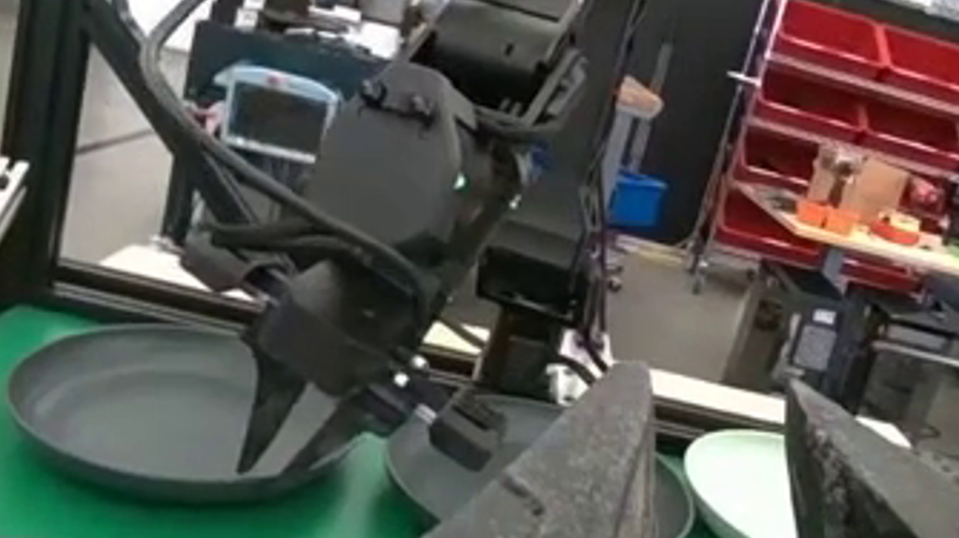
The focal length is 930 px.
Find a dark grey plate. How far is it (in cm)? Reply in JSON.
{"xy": [133, 393], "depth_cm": 53.8}
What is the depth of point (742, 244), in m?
3.498
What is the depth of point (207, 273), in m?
0.450
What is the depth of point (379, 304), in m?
0.405
